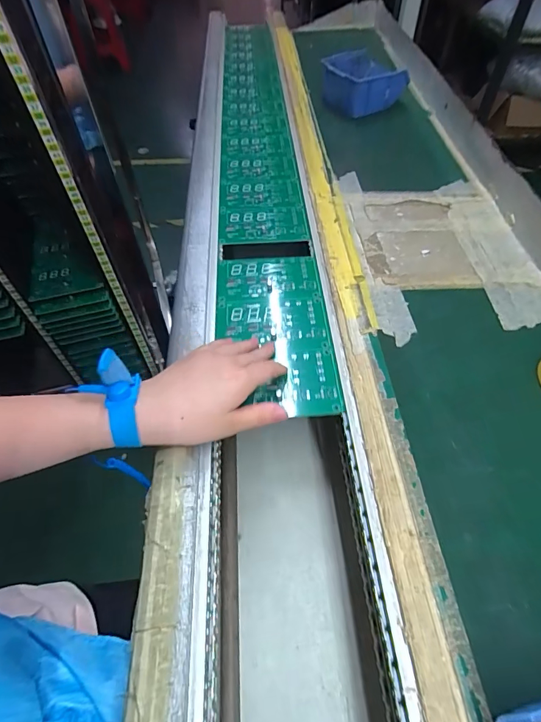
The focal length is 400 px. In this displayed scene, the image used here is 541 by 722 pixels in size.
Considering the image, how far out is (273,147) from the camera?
2.305 feet

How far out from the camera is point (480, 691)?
25.9cm

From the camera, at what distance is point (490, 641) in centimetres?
27.6

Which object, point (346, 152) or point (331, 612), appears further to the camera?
point (346, 152)

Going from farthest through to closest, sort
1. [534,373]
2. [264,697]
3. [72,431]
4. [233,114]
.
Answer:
[233,114] → [534,373] → [264,697] → [72,431]

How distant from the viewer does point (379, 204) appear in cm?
57.4

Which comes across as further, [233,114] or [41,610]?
[233,114]

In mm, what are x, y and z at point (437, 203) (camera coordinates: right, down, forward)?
(245, -232, 574)

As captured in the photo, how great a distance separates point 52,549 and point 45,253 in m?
0.532

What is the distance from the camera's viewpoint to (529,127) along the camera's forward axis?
1.759 m

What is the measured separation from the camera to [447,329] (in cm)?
43.8

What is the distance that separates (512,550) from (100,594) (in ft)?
1.502

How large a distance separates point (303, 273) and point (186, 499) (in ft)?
0.981

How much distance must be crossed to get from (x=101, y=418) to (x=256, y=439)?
7.53 inches

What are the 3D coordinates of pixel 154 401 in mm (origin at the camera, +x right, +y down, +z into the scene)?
(-90, 30, 317)

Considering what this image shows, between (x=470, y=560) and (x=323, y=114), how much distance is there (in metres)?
0.748

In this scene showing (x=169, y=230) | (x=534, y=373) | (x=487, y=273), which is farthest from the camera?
(x=169, y=230)

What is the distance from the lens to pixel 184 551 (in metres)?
0.311

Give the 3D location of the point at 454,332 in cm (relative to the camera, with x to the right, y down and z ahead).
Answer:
(20.1, -3.3, 43.5)

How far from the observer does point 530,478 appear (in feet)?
1.127

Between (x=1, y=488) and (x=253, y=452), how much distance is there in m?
0.469

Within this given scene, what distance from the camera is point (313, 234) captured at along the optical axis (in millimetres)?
541

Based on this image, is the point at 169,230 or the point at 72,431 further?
the point at 169,230
